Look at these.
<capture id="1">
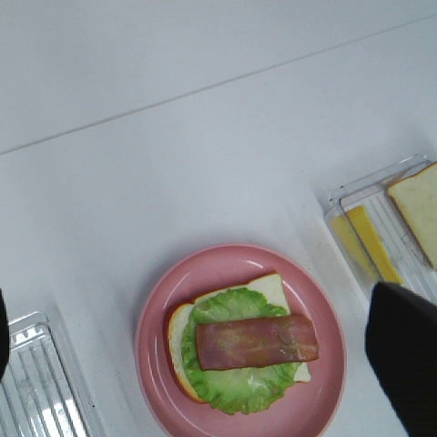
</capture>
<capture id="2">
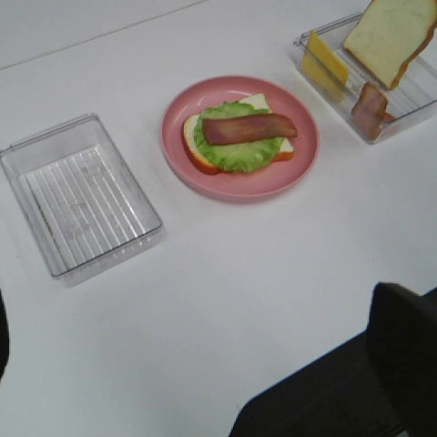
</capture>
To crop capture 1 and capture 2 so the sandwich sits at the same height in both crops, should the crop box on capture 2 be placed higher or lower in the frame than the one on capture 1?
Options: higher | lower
higher
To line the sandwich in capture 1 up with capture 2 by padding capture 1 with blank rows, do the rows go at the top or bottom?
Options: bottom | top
bottom
